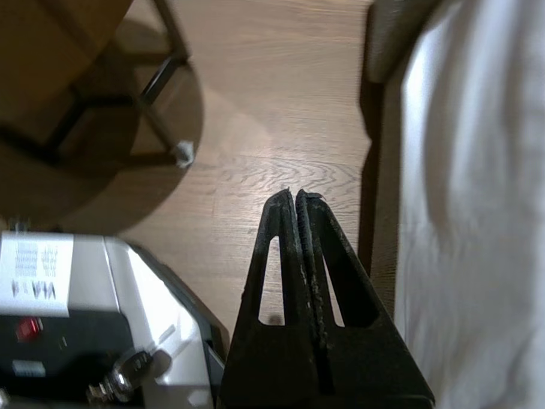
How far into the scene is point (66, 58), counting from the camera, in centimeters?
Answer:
33.1 centimeters.
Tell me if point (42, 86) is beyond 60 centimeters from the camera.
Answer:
No.
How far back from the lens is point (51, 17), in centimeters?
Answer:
29.3 centimeters.
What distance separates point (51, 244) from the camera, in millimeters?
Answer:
539 millimeters.
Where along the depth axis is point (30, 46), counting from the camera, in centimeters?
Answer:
30.1 centimeters.
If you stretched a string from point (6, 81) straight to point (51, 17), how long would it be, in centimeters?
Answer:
7.0 centimeters.
